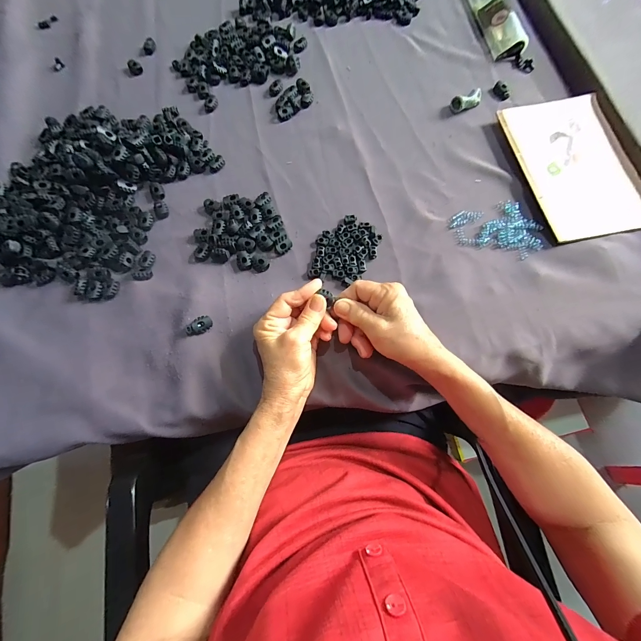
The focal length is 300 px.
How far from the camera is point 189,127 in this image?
16.50 inches

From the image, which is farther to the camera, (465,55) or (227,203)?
(465,55)

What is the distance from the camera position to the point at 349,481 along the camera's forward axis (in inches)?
11.40

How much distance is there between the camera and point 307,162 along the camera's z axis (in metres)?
0.41

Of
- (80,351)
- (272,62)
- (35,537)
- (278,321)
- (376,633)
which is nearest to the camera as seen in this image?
(376,633)

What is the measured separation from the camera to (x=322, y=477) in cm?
30.0

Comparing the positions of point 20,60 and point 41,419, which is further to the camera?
point 20,60

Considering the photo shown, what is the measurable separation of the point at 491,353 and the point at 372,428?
0.18m

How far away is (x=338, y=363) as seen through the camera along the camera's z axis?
324 millimetres

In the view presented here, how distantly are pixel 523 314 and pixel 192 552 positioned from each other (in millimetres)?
400

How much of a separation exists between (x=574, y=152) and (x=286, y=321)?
1.507 feet

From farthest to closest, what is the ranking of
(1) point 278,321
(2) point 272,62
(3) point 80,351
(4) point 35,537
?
(4) point 35,537
(2) point 272,62
(3) point 80,351
(1) point 278,321

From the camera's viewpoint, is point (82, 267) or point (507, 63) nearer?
point (82, 267)

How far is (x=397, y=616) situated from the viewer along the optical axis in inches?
7.25

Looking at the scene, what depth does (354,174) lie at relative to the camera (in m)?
0.40

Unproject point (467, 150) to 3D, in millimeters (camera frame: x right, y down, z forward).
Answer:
(206, -238, 418)

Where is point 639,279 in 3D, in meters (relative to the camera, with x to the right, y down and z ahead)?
(0.380, -0.049, 0.356)

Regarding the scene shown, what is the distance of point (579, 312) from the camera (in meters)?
0.34

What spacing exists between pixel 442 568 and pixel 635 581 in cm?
13.8

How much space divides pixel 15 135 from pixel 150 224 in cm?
25.4

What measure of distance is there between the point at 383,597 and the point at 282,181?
16.96 inches

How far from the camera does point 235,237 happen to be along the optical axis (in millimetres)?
365

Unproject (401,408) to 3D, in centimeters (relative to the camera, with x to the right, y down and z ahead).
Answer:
(9.5, 10.4, 35.0)
